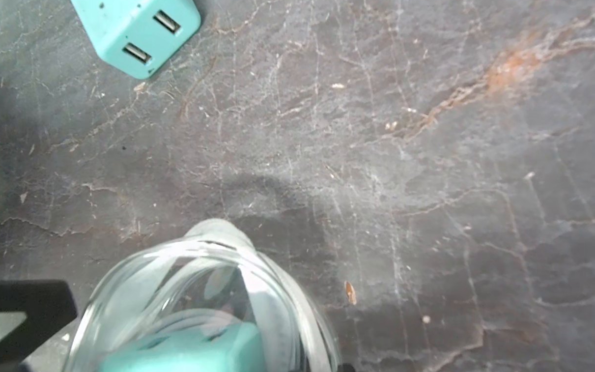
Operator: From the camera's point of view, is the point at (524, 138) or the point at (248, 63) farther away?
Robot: the point at (248, 63)
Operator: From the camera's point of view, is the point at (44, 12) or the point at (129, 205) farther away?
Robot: the point at (44, 12)
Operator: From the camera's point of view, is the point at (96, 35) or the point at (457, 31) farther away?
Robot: the point at (96, 35)
